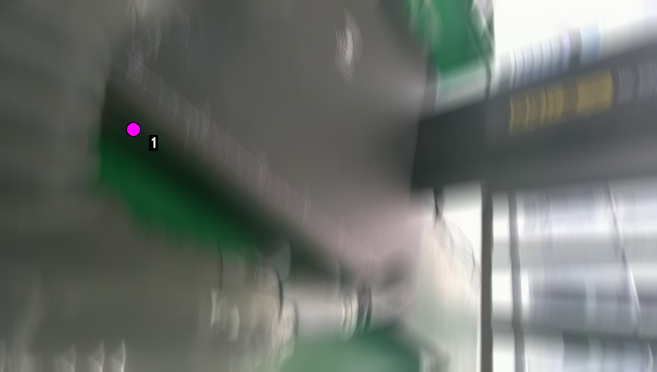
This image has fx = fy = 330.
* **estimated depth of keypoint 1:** 19 cm
